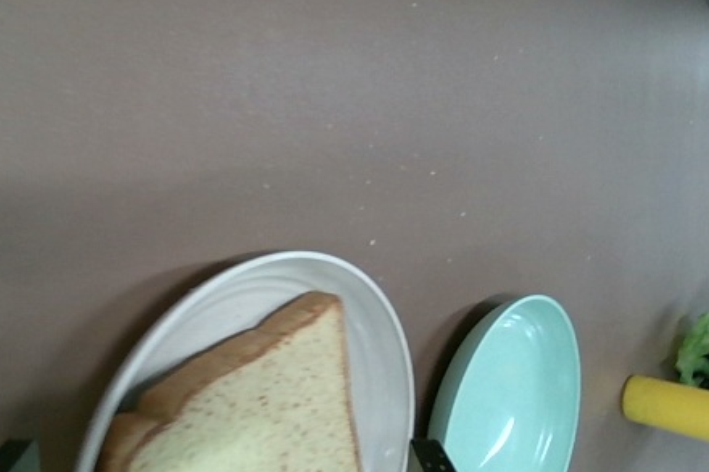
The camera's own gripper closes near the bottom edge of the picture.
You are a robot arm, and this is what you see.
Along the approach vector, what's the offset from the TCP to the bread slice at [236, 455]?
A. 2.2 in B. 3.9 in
B. 3.9 in
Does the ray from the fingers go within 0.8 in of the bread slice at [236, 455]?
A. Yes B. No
B. No
